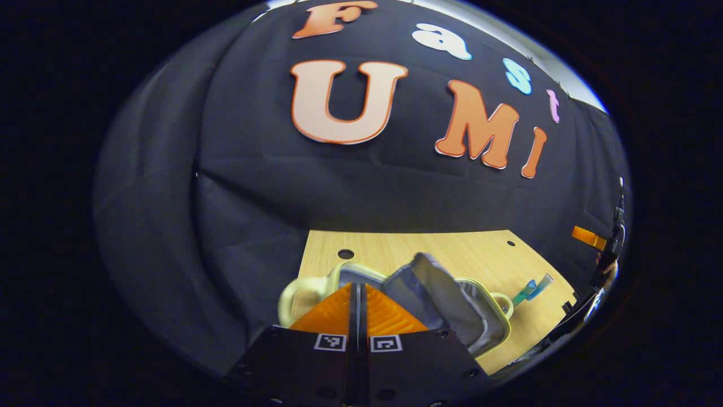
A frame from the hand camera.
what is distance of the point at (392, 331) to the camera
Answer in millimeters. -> Around 81 millimeters.
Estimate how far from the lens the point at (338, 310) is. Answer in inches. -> Maybe 4.1 inches.
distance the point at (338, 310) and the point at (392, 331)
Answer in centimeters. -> I'd say 4.2 centimeters.
